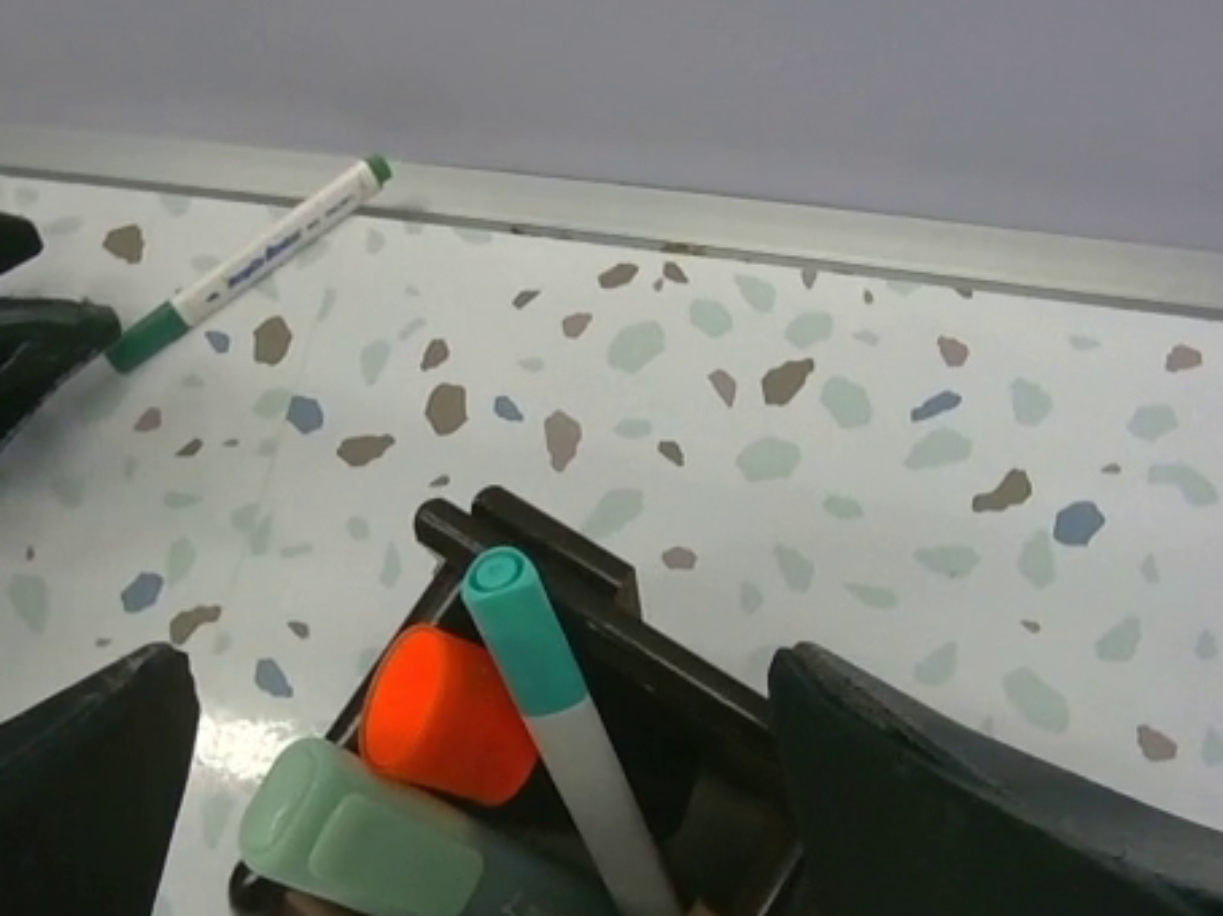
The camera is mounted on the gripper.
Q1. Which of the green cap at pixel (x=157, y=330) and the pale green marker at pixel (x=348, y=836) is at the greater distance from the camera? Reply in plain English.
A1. The more distant is the green cap.

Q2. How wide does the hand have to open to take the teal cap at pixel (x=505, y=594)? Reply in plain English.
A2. 0.5 in

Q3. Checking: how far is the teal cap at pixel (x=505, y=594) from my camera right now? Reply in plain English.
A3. Somewhere near 6.5 in.

